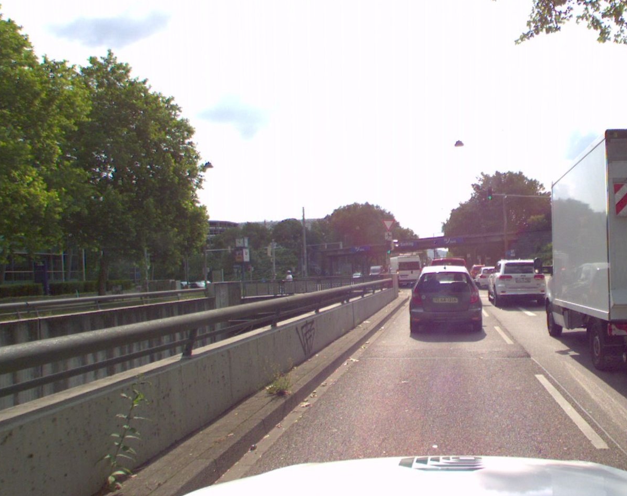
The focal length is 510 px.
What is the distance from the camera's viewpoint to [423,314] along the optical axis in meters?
12.0

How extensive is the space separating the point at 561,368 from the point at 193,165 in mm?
38603

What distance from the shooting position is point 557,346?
8657 mm

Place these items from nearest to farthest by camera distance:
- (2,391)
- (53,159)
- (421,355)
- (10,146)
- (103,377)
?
(103,377)
(421,355)
(2,391)
(10,146)
(53,159)

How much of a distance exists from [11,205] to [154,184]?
466 inches

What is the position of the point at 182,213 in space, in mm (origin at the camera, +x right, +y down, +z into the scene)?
(-9263, -2525, 42213)

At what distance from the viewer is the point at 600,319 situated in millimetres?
6520

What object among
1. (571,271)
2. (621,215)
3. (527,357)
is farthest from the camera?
(527,357)

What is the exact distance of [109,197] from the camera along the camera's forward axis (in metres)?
43.0

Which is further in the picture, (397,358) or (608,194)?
(397,358)

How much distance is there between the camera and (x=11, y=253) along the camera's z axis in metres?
28.0

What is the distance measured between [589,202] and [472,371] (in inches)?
114

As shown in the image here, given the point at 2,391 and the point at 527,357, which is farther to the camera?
the point at 2,391

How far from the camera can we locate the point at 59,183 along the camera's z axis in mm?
31941

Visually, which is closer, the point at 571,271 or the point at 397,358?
the point at 571,271

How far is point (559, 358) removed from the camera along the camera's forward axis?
760cm

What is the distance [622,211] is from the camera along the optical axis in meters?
5.72

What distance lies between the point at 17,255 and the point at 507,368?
87.6 feet

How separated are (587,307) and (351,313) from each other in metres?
6.31

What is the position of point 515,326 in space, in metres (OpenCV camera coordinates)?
(5.14, 1.96, 12.08)

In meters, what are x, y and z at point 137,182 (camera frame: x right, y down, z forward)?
(-11.40, -4.39, 39.07)

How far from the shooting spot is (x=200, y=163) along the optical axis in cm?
4209

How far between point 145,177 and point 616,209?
118 feet
